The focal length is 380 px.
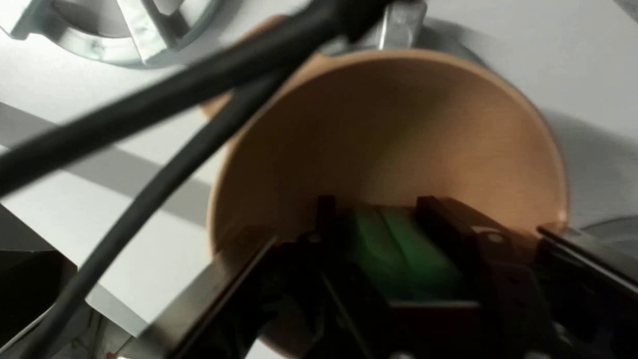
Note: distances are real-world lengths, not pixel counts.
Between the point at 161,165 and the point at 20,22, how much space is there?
0.094m

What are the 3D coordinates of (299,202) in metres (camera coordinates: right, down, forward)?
(-0.009, 0.011, 0.174)

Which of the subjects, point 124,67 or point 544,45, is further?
point 124,67

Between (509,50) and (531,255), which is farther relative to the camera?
(509,50)

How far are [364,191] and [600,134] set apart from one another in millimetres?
118

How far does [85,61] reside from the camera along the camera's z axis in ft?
0.682

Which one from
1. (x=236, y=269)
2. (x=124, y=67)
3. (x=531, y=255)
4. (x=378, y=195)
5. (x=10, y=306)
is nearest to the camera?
(x=236, y=269)

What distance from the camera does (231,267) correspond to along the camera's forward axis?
10.6 cm

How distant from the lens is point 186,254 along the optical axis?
0.754 feet

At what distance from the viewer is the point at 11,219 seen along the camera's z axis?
41.9 cm

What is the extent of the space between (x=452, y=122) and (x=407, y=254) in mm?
57

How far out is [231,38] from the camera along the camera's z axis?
0.654ft

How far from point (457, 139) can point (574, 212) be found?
0.092 m

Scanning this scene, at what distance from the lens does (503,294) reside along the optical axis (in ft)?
0.294

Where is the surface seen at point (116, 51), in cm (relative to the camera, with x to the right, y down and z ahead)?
(-10.6, -6.7, 19.7)

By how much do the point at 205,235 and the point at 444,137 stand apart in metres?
0.147

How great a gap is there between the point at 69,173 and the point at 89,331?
1.500 metres

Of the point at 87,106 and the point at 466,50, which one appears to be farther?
the point at 87,106

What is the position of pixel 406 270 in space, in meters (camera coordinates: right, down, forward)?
(0.028, 0.029, 0.122)

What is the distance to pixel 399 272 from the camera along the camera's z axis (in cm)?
12.1

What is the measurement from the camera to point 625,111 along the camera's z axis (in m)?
0.181

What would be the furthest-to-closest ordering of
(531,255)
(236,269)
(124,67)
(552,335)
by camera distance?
(124,67)
(531,255)
(236,269)
(552,335)

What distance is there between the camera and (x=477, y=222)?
0.137 meters
